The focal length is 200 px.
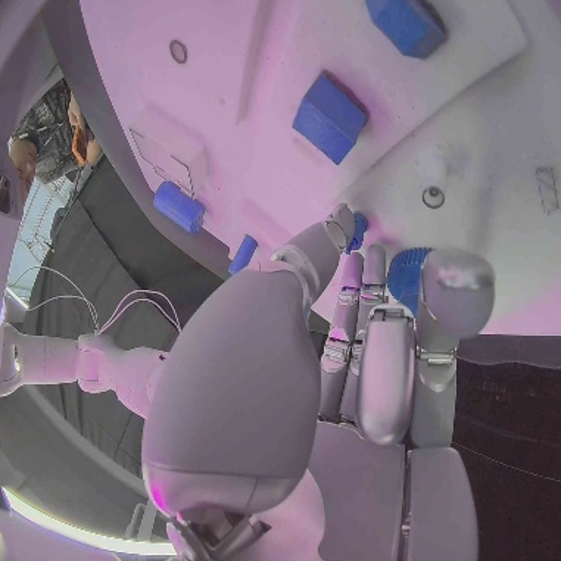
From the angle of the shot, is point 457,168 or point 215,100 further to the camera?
point 215,100

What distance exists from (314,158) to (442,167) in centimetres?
6.2

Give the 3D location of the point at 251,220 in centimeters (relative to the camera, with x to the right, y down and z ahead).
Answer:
(-3.0, -4.9, 19.9)

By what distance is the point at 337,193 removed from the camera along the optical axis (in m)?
0.107

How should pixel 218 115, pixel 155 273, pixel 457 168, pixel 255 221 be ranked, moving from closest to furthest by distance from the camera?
pixel 457 168 → pixel 218 115 → pixel 255 221 → pixel 155 273

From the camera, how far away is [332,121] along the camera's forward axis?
0.060 m

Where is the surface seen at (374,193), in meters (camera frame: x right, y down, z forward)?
(0.047, -0.037, 0.092)

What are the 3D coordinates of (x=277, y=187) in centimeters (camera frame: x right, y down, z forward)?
(-0.3, -5.3, 13.8)

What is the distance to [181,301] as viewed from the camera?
39.90 inches

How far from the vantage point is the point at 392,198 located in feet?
0.286

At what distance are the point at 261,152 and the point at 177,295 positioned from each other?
3.367 ft

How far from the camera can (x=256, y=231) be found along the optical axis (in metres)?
0.206

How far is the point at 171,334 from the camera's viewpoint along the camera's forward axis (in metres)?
1.196

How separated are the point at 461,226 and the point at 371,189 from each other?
0.158 feet

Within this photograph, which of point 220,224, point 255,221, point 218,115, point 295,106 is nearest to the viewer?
point 295,106

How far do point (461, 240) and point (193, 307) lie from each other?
1097 mm

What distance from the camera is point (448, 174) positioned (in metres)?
0.061

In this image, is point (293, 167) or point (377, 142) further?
point (293, 167)

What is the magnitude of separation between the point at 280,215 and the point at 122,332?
1.201 meters

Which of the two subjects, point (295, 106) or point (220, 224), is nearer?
point (295, 106)

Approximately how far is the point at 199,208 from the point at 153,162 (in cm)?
8.4

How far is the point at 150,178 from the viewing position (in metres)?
0.271

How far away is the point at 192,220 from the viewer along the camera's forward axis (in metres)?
0.246
